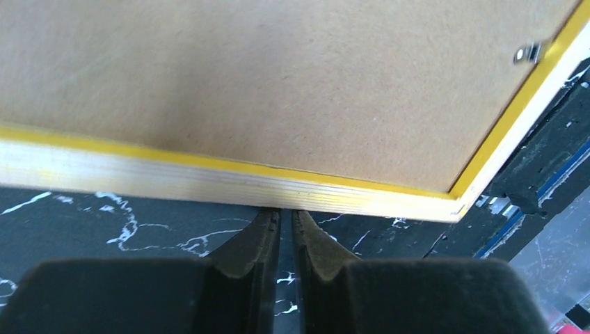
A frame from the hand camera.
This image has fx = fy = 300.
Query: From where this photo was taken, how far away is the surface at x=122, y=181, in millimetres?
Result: 110
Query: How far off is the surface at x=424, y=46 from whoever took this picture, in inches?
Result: 4.9
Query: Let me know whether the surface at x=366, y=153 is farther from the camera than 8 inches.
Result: No.
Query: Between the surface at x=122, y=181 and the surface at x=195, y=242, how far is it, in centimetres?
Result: 4.8
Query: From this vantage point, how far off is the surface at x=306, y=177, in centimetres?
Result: 13.8
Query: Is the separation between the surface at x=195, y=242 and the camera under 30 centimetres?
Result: Yes.
